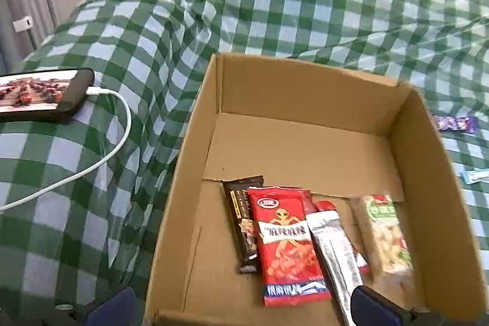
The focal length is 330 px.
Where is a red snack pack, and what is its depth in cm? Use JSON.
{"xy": [288, 249], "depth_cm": 31.9}
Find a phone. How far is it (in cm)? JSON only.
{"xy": [27, 93], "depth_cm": 27.0}
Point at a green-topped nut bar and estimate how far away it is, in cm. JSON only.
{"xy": [387, 238], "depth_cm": 32.8}
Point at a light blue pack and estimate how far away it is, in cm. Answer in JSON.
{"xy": [481, 176], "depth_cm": 45.6}
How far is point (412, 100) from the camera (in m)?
0.386
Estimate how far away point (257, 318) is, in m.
0.300
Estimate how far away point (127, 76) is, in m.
0.363
